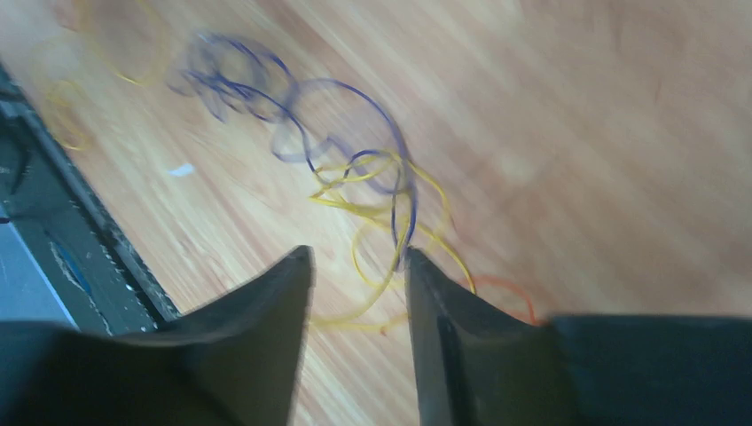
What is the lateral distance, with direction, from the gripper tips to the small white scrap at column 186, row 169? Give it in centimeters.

Left: 14.7 centimeters.

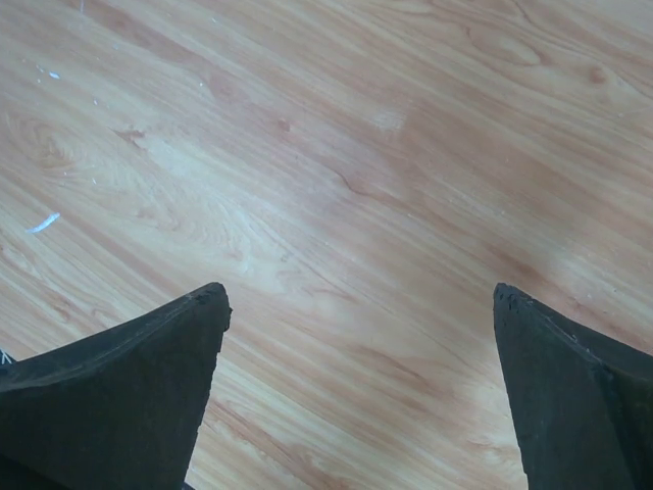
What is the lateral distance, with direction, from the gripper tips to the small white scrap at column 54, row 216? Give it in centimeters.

Left: 22.8 centimeters.

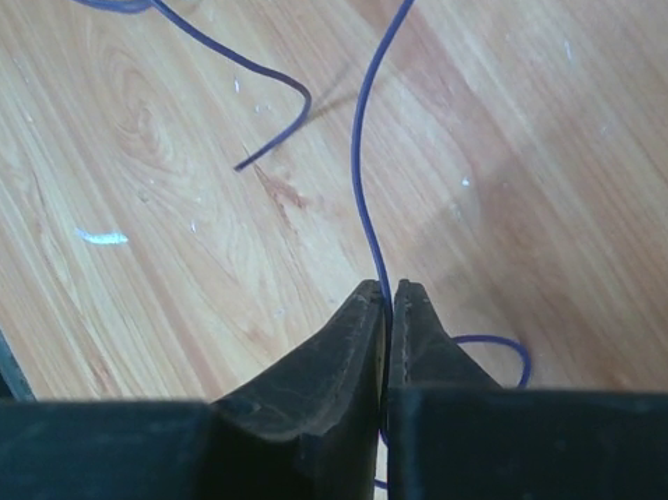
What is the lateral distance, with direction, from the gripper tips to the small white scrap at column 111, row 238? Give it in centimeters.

Left: 11.2 centimeters.

